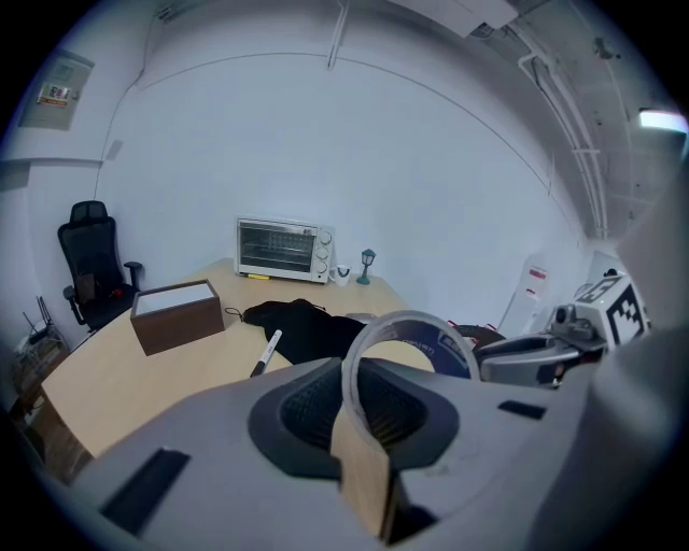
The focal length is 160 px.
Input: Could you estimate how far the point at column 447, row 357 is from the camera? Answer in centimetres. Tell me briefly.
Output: Approximately 10.8 cm.
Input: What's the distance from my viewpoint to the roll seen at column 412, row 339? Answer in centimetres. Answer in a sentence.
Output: It's roughly 12.1 cm from the lens.
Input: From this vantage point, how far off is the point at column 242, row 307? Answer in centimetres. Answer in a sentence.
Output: I'd estimate 45.3 cm.
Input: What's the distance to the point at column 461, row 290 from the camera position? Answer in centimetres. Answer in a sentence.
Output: It's about 115.4 cm away.
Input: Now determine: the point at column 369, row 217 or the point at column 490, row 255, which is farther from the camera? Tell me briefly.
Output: Probably the point at column 490, row 255.
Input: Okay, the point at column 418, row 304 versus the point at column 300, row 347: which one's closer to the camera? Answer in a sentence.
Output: That would be the point at column 300, row 347.
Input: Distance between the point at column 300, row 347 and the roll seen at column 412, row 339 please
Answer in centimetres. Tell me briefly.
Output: Straight line: 30.1 cm.
